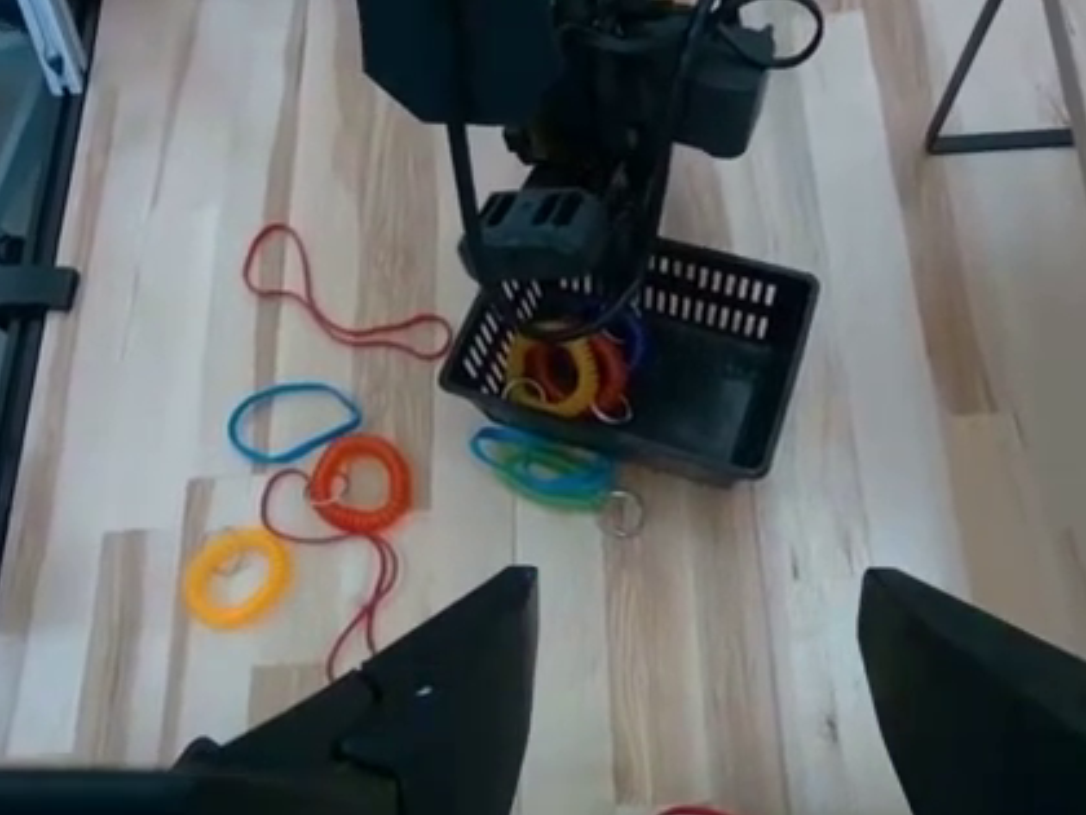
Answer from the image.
Would moving the yellow coil @ <572, 410> a bit to the left, as the camera sees it, bring it sideways closer to the orange coil @ <352, 448>?
Yes
If the yellow coil @ <572, 410> were moved halfway toward the orange coil @ <352, 448>, would it then be right of the orange coil @ <352, 448> in the camera's view?
Yes
